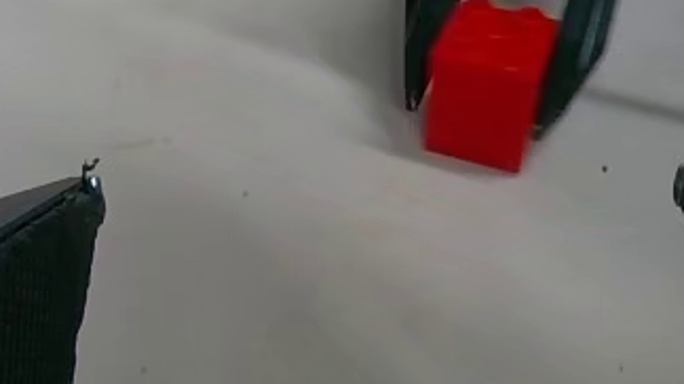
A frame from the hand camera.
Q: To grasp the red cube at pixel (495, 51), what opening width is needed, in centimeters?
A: roughly 3.1 cm
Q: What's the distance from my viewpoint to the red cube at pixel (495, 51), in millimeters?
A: roughly 235 mm
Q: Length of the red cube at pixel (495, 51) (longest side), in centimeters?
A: roughly 4.6 cm
